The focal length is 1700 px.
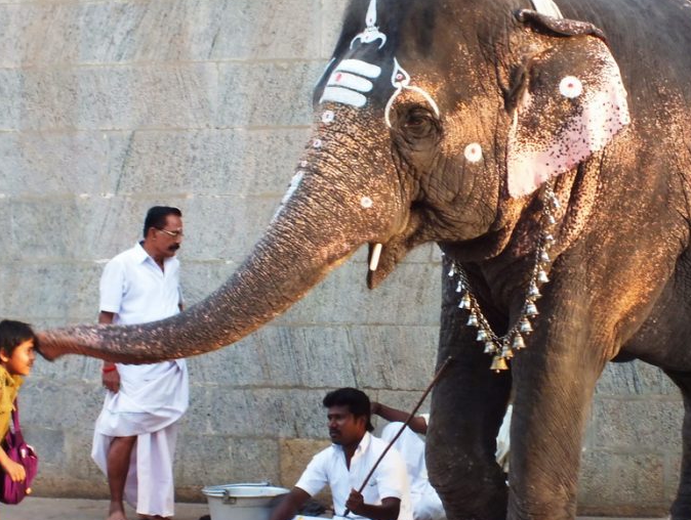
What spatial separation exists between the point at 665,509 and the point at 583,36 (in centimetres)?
292

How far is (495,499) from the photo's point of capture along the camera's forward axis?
6480mm

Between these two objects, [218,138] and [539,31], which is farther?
[218,138]

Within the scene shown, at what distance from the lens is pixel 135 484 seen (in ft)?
27.5

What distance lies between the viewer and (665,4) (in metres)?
6.69

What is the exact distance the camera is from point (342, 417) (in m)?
6.82

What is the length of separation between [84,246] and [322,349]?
4.51ft

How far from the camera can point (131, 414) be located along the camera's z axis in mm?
8185

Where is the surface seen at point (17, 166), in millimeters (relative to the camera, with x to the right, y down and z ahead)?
(-1697, -486, 8859)

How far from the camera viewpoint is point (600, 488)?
8.07 meters

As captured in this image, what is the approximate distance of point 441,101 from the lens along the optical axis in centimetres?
565

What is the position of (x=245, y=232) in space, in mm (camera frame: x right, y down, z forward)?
(-498, -135, 8497)

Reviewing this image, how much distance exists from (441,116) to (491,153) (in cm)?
26

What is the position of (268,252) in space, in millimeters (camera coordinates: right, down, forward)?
(-247, -24, 5444)

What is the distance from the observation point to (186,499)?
28.6 feet

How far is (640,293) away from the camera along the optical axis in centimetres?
621

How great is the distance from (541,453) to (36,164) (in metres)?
3.84

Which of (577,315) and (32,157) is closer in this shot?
(577,315)

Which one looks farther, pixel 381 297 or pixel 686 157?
pixel 381 297

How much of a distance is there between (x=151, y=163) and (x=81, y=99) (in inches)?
19.8

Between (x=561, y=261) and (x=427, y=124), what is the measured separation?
774 millimetres
